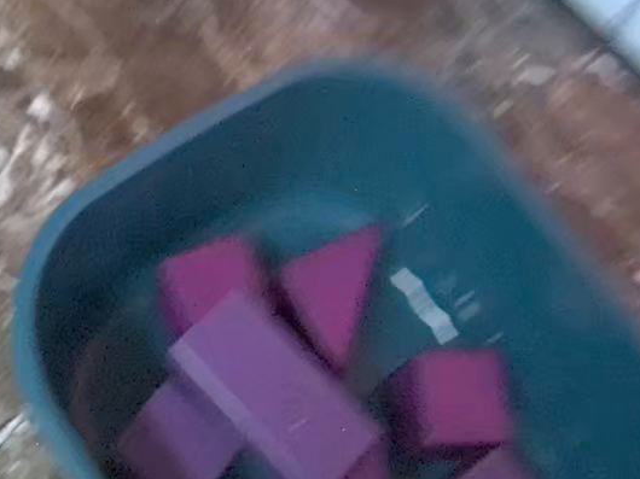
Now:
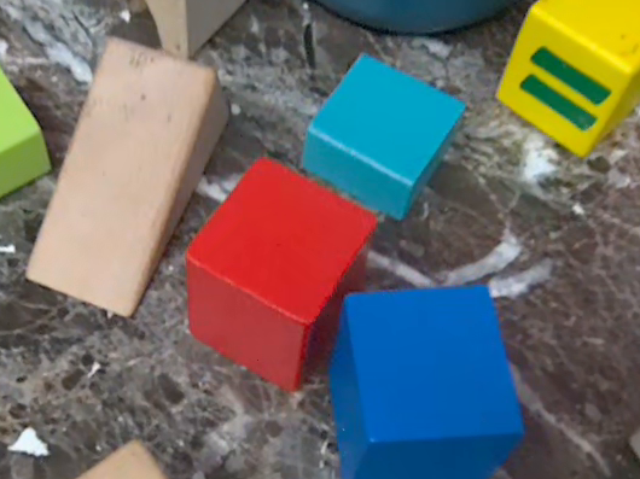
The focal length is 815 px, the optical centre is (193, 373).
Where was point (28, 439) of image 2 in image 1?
out of view
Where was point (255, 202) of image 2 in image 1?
out of view
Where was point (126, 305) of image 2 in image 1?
out of view
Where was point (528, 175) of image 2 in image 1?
out of view
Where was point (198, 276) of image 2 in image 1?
out of view
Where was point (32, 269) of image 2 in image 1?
out of view
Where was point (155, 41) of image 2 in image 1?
out of view
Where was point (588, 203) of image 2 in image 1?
out of view
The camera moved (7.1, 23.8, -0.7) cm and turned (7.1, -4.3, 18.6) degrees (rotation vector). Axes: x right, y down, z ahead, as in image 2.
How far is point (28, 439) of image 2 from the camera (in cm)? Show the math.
Same point in image 1: out of view, so can't triangulate
Depth by eye ~ 18.3 cm
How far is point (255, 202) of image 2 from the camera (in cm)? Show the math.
Same point in image 1: out of view, so can't triangulate
Depth by eye ~ 17.1 cm
